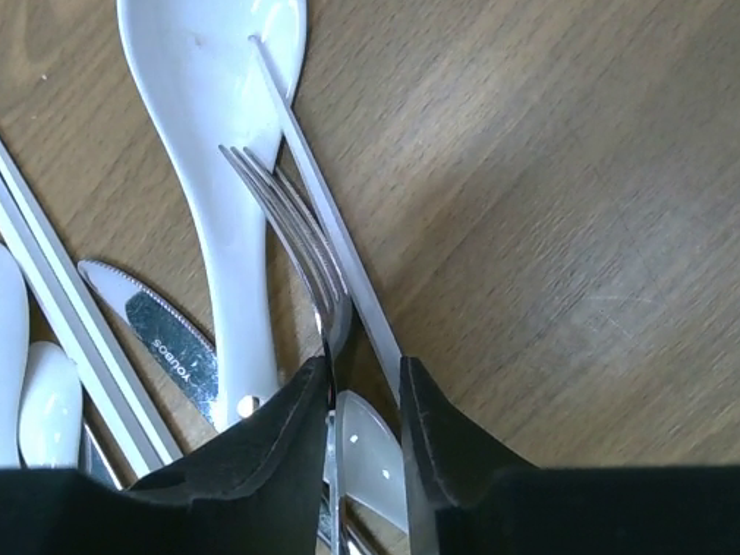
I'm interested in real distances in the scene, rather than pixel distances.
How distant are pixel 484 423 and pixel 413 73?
0.095 meters

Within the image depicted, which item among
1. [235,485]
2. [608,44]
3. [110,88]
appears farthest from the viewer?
[110,88]

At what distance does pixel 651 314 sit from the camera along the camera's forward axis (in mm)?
147

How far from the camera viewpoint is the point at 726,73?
13.7 cm

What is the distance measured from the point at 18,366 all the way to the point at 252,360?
6.8 cm

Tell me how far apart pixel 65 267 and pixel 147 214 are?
0.029 metres

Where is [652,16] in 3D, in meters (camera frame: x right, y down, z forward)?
(0.068, -0.063, 0.138)

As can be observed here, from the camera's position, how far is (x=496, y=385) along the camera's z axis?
0.156m

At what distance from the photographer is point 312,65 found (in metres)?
0.151

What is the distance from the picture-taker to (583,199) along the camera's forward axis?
0.479ft

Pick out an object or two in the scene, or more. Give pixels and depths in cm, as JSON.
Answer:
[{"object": "thin silvery stick", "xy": [331, 220], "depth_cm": 15.3}, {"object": "knife", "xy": [170, 344], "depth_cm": 16.7}, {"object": "white spoon", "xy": [216, 88], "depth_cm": 15.0}]

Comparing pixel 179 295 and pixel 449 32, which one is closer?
pixel 449 32

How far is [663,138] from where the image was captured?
0.141 m

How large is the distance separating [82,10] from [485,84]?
0.110 metres

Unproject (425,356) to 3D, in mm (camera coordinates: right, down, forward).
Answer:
(15, 22, 158)

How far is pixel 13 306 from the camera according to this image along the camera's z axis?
163mm

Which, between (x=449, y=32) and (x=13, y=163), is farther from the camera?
(x=13, y=163)

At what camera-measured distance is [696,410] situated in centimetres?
14.9
